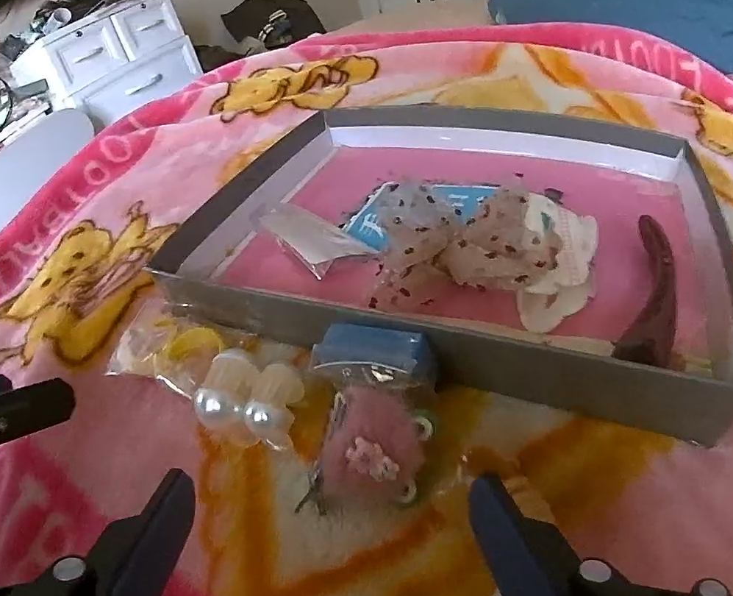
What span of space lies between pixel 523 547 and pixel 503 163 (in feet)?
0.987

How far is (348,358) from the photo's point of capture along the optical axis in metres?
0.170

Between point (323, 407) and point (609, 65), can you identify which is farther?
point (609, 65)

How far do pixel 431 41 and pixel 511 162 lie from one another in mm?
384

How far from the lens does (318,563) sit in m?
0.139

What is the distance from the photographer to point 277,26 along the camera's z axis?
1.869m

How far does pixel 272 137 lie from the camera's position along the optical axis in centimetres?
45.4

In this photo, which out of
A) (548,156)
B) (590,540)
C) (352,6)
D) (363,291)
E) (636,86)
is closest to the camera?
(590,540)

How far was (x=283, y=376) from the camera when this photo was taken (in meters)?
0.179

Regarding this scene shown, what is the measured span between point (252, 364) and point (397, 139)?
0.259m

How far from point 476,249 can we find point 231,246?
0.577ft

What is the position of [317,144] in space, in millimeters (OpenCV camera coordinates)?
(-41, -136, 380)

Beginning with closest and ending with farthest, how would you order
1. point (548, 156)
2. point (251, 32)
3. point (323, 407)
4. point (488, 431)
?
1. point (488, 431)
2. point (323, 407)
3. point (548, 156)
4. point (251, 32)

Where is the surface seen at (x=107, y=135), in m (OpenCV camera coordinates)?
(-0.326, -0.223, 0.490)

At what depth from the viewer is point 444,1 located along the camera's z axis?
128.6 centimetres

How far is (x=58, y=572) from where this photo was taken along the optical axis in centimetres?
5.7

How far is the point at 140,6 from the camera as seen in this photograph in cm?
117.0

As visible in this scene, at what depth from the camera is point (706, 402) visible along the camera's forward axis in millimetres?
130

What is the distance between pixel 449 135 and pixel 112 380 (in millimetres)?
305

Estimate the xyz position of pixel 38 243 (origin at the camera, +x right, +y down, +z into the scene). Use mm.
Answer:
(-376, -79, 422)

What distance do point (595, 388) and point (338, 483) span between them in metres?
0.101

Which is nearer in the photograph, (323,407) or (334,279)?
(323,407)

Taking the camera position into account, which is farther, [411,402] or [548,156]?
[548,156]
